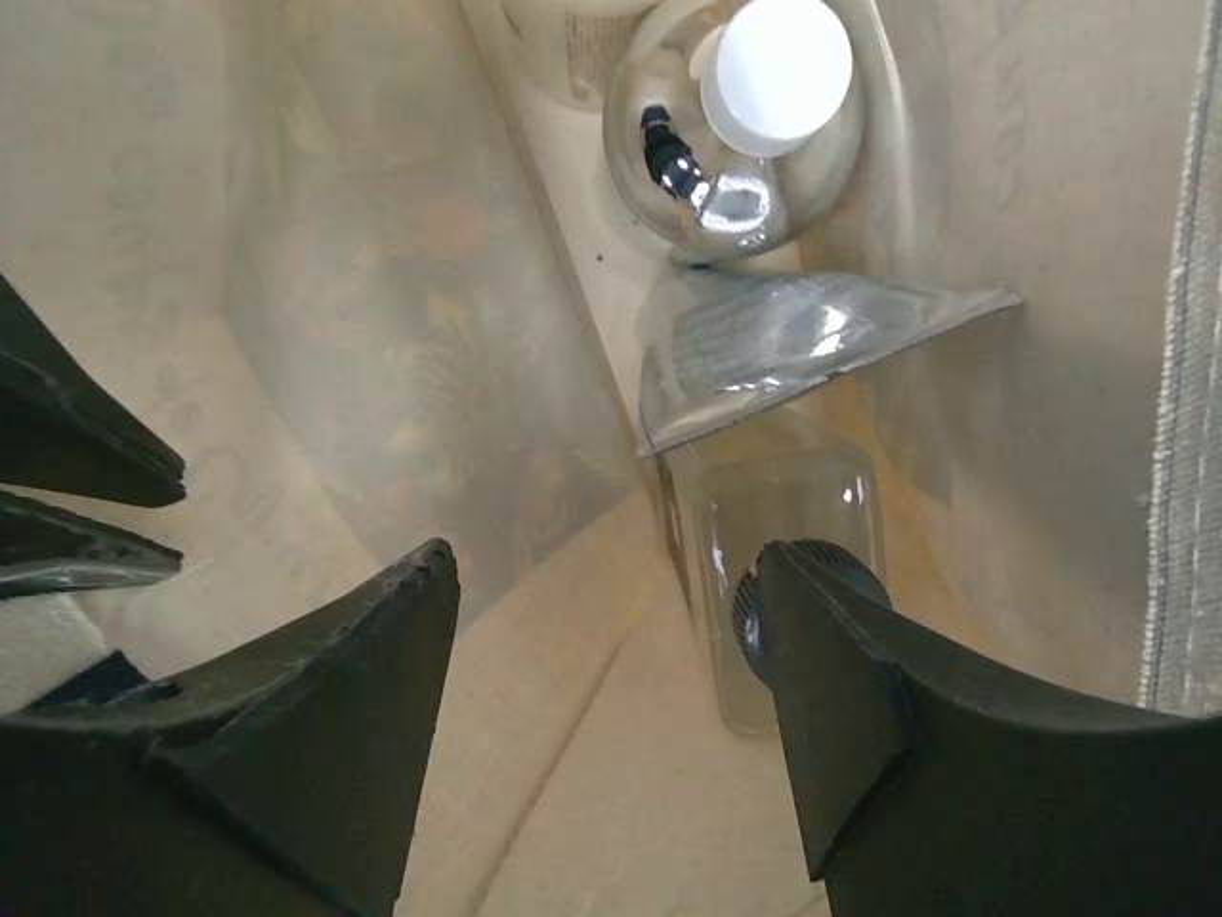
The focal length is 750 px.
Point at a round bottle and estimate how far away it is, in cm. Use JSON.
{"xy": [736, 109], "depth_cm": 15.5}
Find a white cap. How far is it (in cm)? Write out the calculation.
Position in the image: (778, 77)
Edge pixels: (703, 78), (850, 78)
Size in pixels = 850 − 703 = 147 px
True size ≈ 3.1 cm
Depth = focal length × true size / size in pixels = 750 × 3.1 / 147 = 15.8 cm
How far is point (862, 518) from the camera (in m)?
0.175
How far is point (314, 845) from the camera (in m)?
0.080
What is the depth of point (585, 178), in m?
0.311
